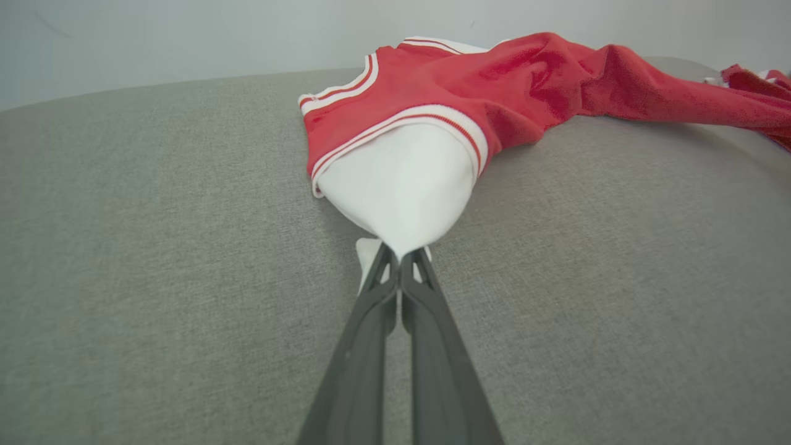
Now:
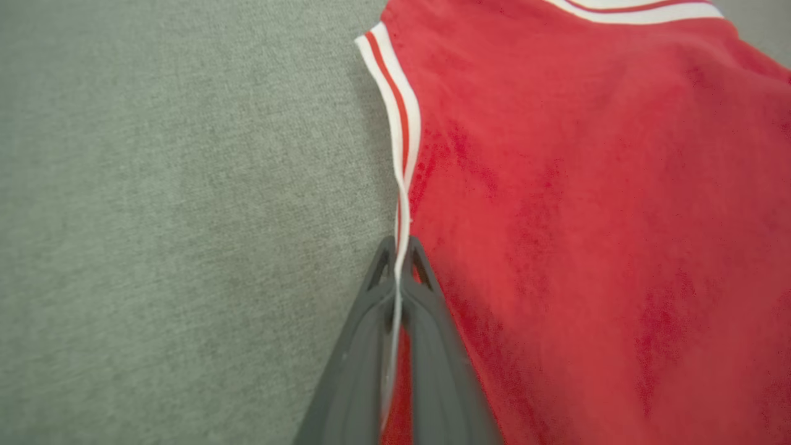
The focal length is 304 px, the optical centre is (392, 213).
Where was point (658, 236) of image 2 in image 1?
[533, 164]
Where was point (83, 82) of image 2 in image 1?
[247, 109]
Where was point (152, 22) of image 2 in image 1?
[279, 91]
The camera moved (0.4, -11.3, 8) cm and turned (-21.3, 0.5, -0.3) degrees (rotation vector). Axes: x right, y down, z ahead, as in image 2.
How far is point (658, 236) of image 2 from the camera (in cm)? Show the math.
Same point in image 1: (533, 164)
Lens distortion: too large to triangulate
Estimated depth: about 10.1 cm
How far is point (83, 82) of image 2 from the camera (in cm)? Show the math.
Same point in image 1: (247, 109)
Lens distortion: too large to triangulate
Estimated depth: about 11.3 cm
